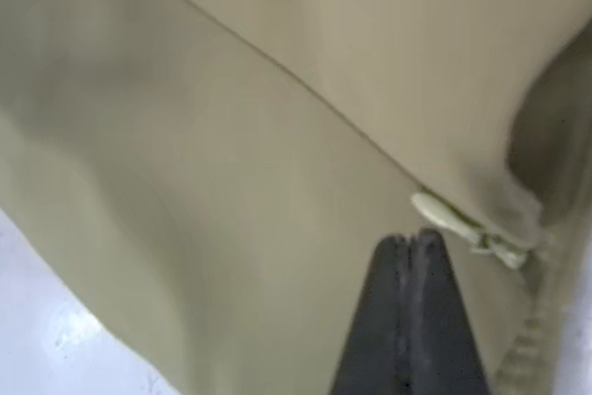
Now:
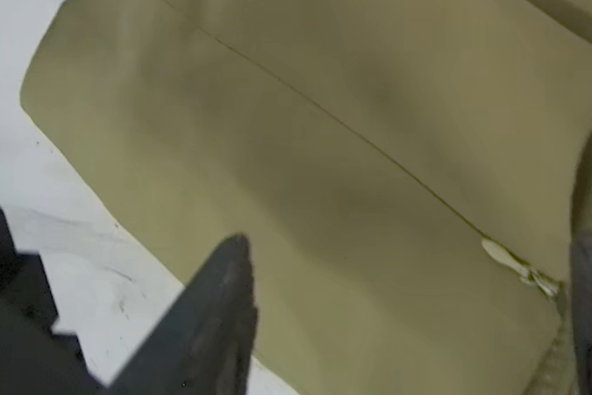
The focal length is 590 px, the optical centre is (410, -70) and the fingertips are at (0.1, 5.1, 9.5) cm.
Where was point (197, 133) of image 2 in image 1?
[49, 50]
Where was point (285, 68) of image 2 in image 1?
out of view
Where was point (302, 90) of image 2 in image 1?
out of view
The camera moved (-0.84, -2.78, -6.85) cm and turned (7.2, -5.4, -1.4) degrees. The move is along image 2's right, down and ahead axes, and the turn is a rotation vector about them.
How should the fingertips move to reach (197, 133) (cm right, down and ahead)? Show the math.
In image 1: (49, 50)
Lens distortion: small
Without the rotation = (49, 50) rotated by (-7.2, 5.4, 1.4) degrees = (108, 113)
Shift in x = 108 − 197 = -89 px
Pixels from centre = 108 − 410 = -302 px
Depth = (focal length × move right − pixels from centre × move ahead) / shift = (590 × (-0.84) − (-302) × (-6.85)) / (-89) = (-495.6 − 2068.7) / (-89) = -2564.3 / (-89) = 28.8 cm
Right of the camera ≈ -10.4 cm
Down from the camera ≈ 9.3 cm
Offset = (right, down, depth) − fingertips = (-10.4, 9.3, 28.8) − (0.1, 5.1, 9.5) = (-10.5, 4.2, 19.3) cm
Would the fingertips close on that exact spot? no
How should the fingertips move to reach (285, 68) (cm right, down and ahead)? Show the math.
In image 1: out of view, so can't triangulate
Depth ≈ 26.5 cm
Right of the camera ≈ -5.6 cm
Down from the camera ≈ 5.8 cm
Offset = (right, down, depth) − fingertips = (-5.6, 5.8, 26.5) − (0.1, 5.1, 9.5) = (-5.7, 0.7, 17.0) cm
Would the fingertips close on that exact spot? no
